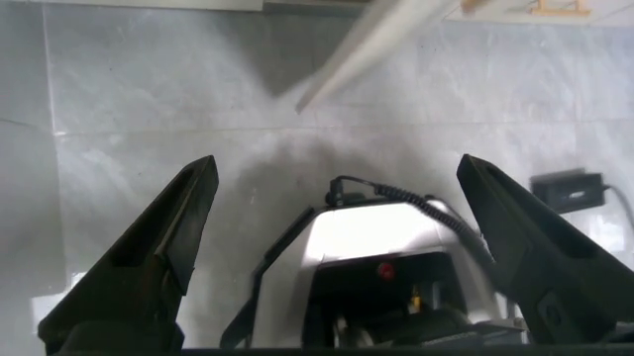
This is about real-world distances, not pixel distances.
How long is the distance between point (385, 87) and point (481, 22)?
348 millimetres

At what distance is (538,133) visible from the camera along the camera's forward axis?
95.0cm

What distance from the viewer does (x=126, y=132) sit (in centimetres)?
68.4

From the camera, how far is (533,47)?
37.22 inches

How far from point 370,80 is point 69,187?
0.710 m

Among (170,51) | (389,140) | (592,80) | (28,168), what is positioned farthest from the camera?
(592,80)

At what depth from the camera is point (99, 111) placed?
67.1 cm

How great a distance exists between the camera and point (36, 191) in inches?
23.46

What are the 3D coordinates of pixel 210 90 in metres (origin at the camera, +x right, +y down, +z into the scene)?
(-0.231, -0.201, 0.718)

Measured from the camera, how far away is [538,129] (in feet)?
3.113

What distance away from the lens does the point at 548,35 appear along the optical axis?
0.959m

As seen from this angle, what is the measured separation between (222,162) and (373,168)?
36.6cm

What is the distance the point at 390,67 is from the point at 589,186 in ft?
2.176

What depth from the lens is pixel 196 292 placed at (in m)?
0.740

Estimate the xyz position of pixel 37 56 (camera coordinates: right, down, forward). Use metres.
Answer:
(-0.531, -0.238, 0.616)

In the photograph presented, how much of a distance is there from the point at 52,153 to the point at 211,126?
0.314 metres

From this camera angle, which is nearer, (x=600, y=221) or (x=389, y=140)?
(x=389, y=140)

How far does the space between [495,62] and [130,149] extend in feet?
3.176

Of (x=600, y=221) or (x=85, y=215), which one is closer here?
(x=85, y=215)

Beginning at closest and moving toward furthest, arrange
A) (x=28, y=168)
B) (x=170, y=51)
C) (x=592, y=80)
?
(x=28, y=168)
(x=170, y=51)
(x=592, y=80)

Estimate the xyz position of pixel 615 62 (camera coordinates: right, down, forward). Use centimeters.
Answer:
(96.9, -38.0, 103.0)

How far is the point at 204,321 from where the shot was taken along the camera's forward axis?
2.465 ft
